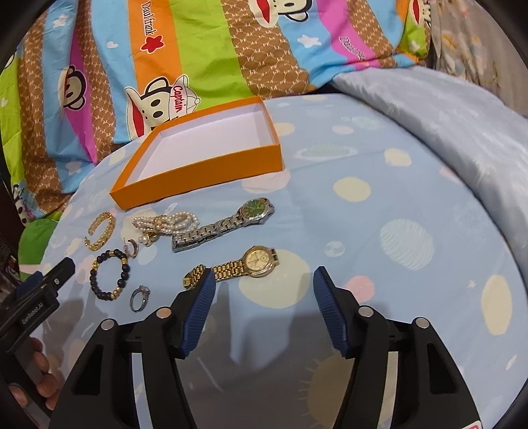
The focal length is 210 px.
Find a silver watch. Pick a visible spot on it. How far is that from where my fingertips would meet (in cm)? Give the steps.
Where the fingertips would meet: pixel (266, 278), depth ≈ 12.9 cm
Silver watch: pixel (255, 210), depth ≈ 17.1 cm
Ahead = object depth - fingertip depth = 17.1 - 12.9 = 4.2 cm
Right of the fingertips ≈ -0.9 cm
Down from the fingertips ≈ -4.6 cm
Distance = √(ahead² + right² + down²) = √(4.2² + (-0.9)² + (-4.6)²) = 6.3 cm
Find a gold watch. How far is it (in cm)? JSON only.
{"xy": [259, 261], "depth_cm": 14.1}
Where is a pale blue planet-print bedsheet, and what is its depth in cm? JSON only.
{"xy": [367, 206], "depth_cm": 16.0}
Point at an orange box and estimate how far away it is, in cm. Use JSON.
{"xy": [228, 142], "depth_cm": 27.5}
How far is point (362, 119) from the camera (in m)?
0.27
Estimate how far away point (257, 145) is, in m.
0.25
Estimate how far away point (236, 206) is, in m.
0.18
